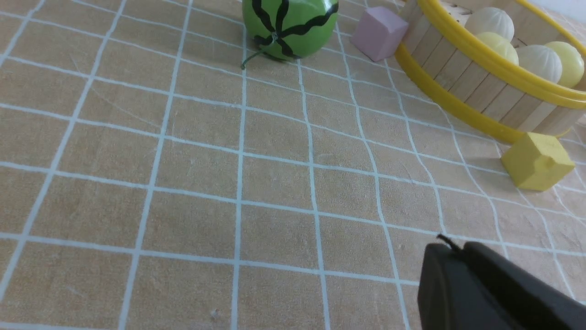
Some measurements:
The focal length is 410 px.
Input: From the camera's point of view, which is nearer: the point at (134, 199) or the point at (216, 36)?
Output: The point at (134, 199)
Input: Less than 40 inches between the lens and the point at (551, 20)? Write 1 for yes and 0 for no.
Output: 1
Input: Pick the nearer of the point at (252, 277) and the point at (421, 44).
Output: The point at (252, 277)
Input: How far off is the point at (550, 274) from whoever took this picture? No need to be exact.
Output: Approx. 11 inches
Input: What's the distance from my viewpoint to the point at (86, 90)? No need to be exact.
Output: Approx. 10 inches
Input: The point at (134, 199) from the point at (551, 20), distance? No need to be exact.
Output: Approx. 20 inches
